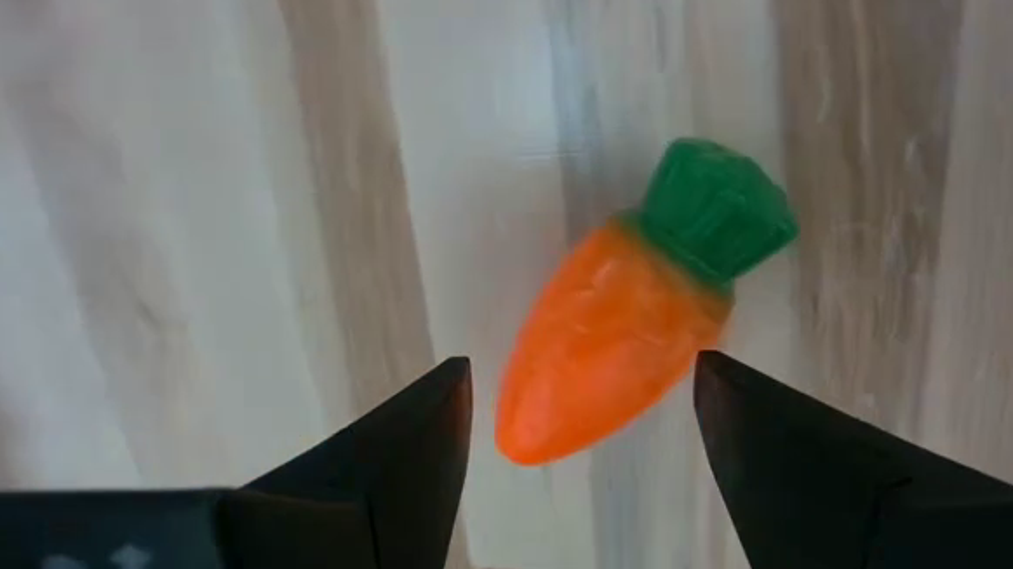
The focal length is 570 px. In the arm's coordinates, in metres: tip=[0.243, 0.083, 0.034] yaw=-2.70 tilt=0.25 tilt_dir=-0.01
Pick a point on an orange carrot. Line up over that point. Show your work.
Orange carrot: at (613, 340)
Spot straight below the gripper: (588, 356)
Gap right in the picture ≈ 0.005 m
Gap up in the picture ≈ 0.003 m
Picture right, in the arm's axes = (cos(yaw), sin(yaw)) = (cos(-2.70), sin(-2.70)) = (-0.904, -0.427)
Picture up, in the arm's axes = (-sin(yaw), cos(yaw)) = (0.427, -0.904)
Move = gap right · picture right + gap up · picture up = 0.005 · (-0.904, -0.427) + 0.003 · (0.427, -0.904) = (-0.003, -0.005) m
Target = tip + move = (0.243, 0.083) + (-0.003, -0.005) = (0.240, 0.078) m
Distance to move = √((-0.003)² + (-0.005)²) = 0.006 m
Lined up before the move (within 0.02 m)? 0.006 < 0.02, so yes
